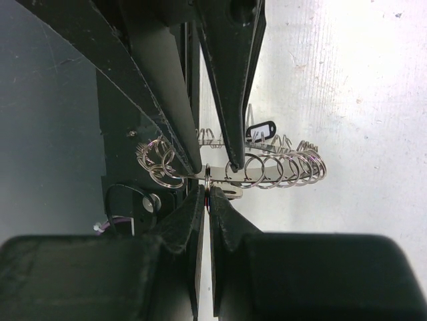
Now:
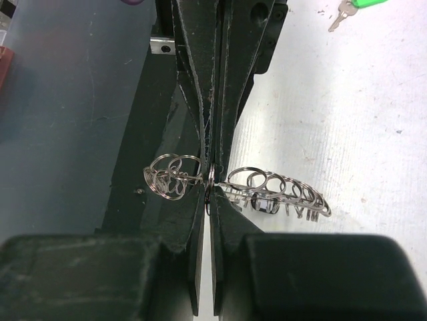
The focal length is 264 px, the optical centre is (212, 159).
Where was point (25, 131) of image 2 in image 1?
out of view
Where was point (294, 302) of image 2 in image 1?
on the gripper
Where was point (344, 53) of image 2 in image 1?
out of view
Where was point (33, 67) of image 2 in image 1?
out of view
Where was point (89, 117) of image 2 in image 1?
[52, 63]
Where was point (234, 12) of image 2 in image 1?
moved
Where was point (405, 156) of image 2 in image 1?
[404, 44]
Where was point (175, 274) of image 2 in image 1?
on the gripper
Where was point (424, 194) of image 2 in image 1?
[421, 83]
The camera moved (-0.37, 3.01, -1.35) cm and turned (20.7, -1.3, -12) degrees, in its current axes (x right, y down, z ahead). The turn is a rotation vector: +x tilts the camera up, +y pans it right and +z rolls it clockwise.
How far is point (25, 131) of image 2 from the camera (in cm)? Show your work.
Match in image 1: out of view, so can't triangulate
Estimated depth ≈ 49.1 cm
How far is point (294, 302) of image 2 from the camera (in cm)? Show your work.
Match in image 1: it moves with the camera, so can't triangulate
Estimated depth ≈ 2.9 cm
